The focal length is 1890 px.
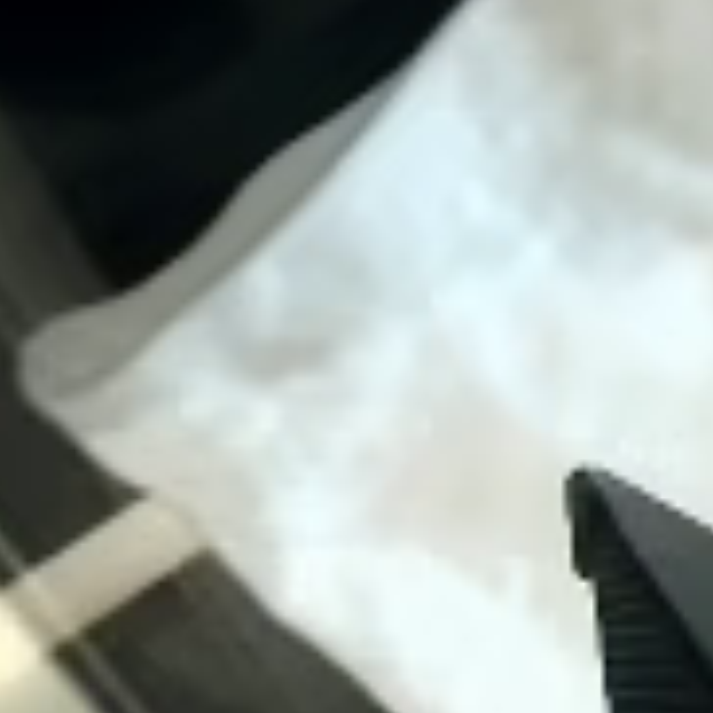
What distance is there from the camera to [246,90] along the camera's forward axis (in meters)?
0.17

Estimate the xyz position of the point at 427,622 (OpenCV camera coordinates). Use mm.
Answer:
(8, 30, 219)

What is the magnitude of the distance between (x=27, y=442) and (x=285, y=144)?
4.1 cm

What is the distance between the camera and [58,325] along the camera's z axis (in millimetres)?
172

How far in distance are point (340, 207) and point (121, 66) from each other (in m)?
0.02

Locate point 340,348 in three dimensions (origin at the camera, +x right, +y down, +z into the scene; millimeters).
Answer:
(-2, -1, 181)

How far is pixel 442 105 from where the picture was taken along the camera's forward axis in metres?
0.17

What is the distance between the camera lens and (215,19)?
16.9 centimetres

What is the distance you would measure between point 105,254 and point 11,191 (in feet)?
0.04

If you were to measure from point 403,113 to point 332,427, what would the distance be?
0.110 ft

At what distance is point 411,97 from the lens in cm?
17.2

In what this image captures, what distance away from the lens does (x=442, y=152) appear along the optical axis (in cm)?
17.6

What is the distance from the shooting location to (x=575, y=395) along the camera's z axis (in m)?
0.21

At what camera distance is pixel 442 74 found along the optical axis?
17.3 centimetres

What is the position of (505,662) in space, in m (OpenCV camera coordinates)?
(0.018, 0.036, 0.230)

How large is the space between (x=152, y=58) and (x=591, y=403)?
0.225 feet

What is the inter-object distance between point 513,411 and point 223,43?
2.18 inches

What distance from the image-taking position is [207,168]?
17.8 cm
